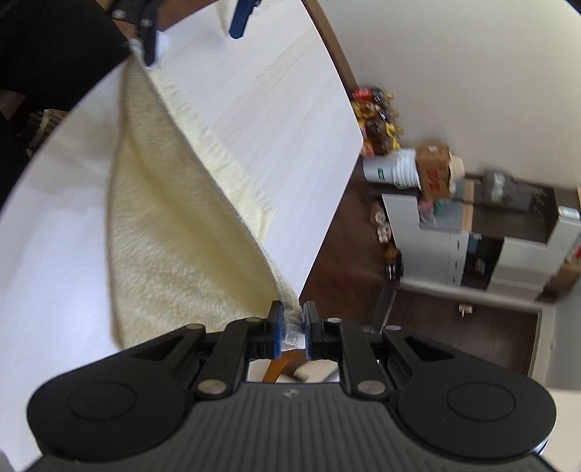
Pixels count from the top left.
Please tell me the depth of the spot at column 390, row 212 as seen from the camera. (in centimeters) No need to be exact. Tell me briefly.
Estimated at 228 centimetres.
Which is closest to the camera between the spot at column 279, row 200 and the spot at column 344, row 150? Answer in a sentence.
The spot at column 279, row 200 is closer.
distance from the spot at column 493, row 173 to the spot at column 344, row 150 (centimeters)? No need to be exact. Answer in a sentence.
It's about 199 centimetres.
